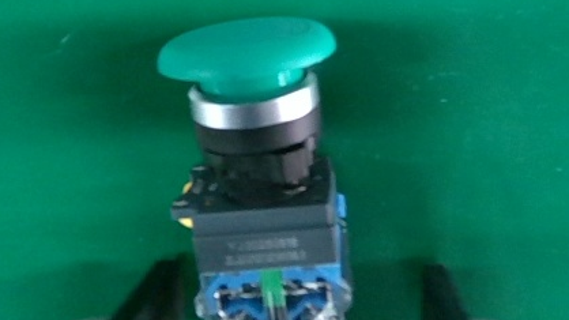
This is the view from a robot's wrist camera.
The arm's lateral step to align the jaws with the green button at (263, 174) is 0.2 inches to the left.
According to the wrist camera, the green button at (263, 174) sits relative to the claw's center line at 1.9 inches up.
